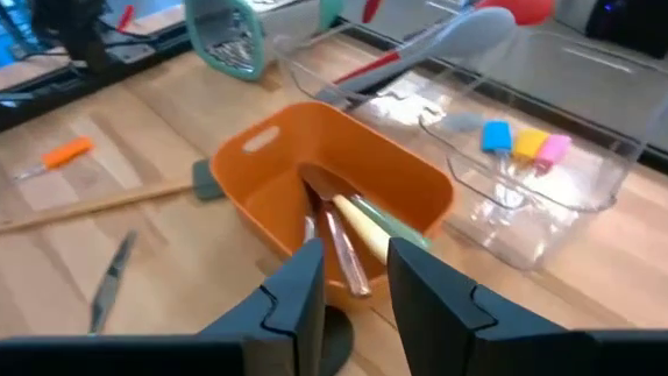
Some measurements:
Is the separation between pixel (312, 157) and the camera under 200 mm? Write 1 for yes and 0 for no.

0

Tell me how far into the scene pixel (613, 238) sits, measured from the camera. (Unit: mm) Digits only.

384

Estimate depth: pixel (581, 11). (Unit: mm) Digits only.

2687

